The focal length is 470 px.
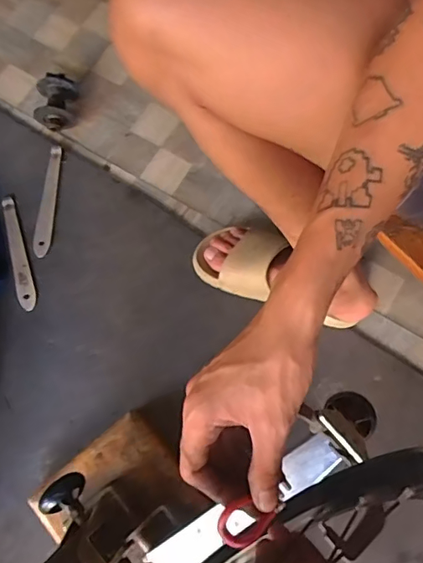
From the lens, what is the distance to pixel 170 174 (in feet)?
2.703

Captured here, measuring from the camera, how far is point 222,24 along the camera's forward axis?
1.118 ft

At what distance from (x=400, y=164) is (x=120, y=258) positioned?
20.57 inches

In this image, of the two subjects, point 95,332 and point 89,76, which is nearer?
point 95,332

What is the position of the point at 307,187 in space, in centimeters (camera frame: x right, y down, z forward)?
(10.2, -9.9, 49.3)

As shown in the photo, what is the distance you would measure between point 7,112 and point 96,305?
0.409 metres

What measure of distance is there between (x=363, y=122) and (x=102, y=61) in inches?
27.71

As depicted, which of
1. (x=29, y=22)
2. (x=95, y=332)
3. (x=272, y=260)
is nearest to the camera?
(x=272, y=260)

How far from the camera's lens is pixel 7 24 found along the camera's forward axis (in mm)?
924

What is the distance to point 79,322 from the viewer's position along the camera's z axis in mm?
754

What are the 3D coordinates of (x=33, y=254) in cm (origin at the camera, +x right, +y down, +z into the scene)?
(-29.1, -4.4, 79.0)

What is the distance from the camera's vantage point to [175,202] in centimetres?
80.7

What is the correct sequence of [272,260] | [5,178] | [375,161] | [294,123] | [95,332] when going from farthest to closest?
[5,178]
[95,332]
[272,260]
[294,123]
[375,161]

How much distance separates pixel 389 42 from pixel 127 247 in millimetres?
527

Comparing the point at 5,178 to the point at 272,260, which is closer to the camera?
the point at 272,260

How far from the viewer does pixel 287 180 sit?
1.581 feet

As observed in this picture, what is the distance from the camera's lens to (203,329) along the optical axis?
29.85 inches

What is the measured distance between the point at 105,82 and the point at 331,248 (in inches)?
27.94

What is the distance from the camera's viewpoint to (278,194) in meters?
0.491

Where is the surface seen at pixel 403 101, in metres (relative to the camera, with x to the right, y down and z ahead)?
(0.130, -0.122, 0.314)

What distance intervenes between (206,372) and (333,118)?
235 mm

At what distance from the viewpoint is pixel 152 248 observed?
2.511 ft
